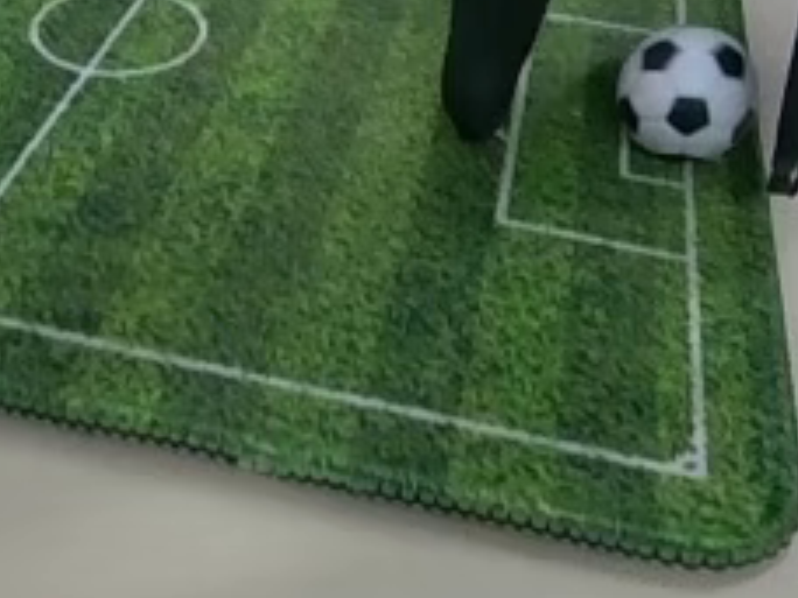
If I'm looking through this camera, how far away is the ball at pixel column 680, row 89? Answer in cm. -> 23.4 cm
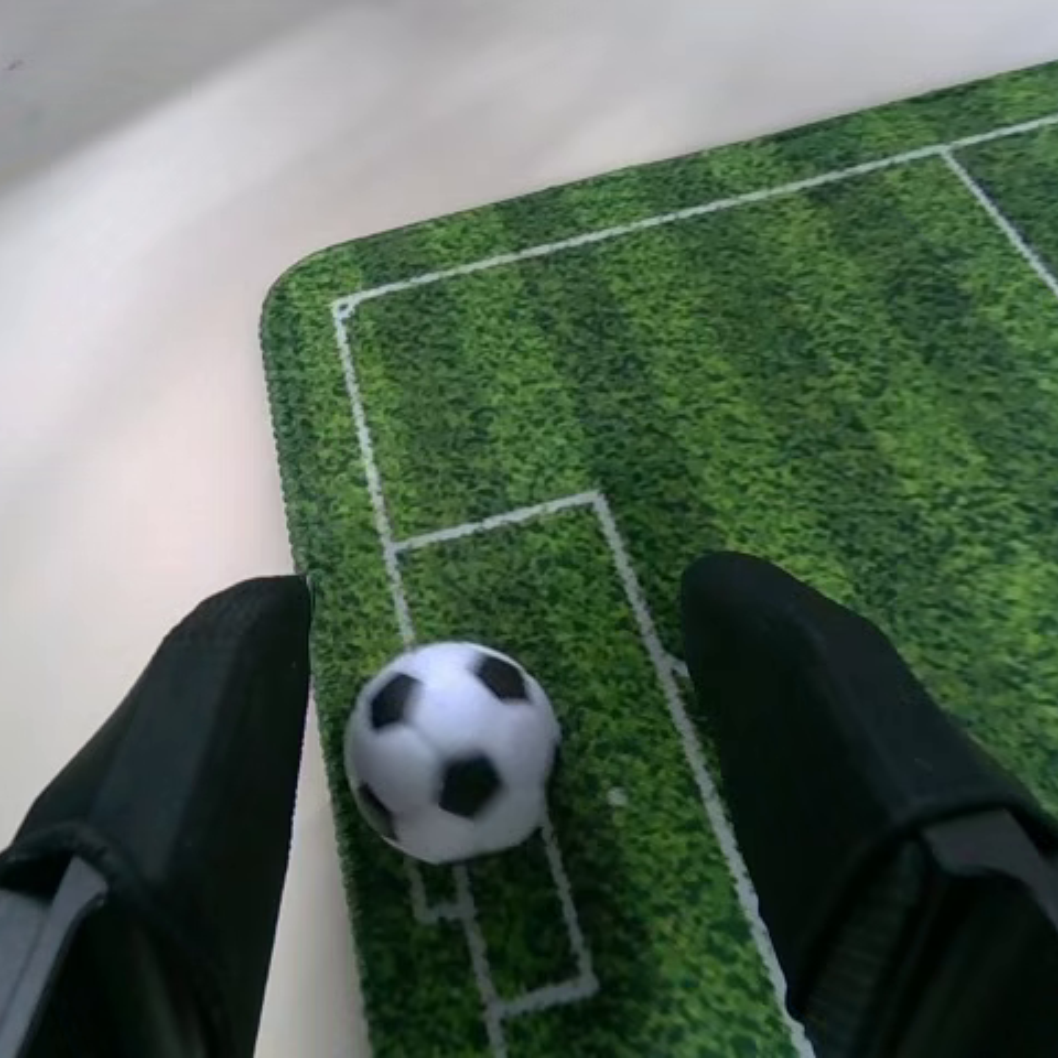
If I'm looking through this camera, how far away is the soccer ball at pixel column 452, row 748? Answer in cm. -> 9.1 cm
